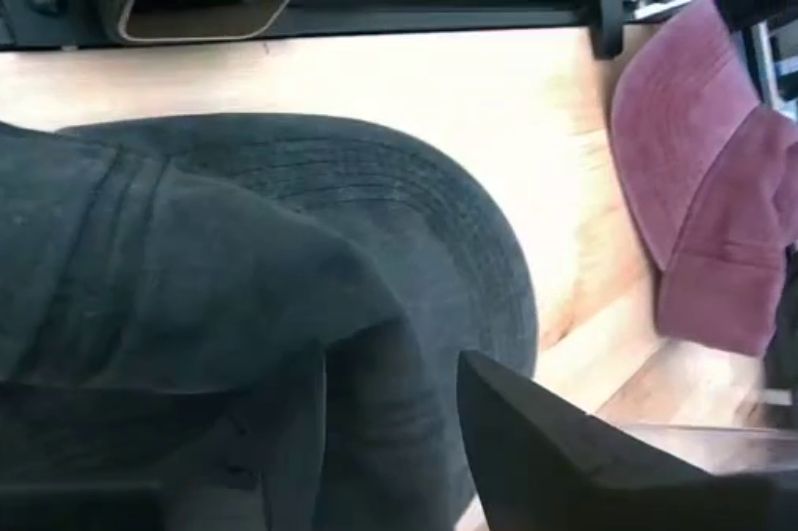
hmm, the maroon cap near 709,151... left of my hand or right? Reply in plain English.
From the hand's current position, the maroon cap near 709,151 is to the right.
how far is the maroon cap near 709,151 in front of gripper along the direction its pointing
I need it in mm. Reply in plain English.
Moving straight along its axis, the tool tip reaches the level of the maroon cap near 709,151 after 209 millimetres.
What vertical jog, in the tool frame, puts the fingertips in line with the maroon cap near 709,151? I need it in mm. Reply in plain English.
The up/down move of the end effector in its own frame that lines it up with the maroon cap near 709,151 is 25 millimetres up.
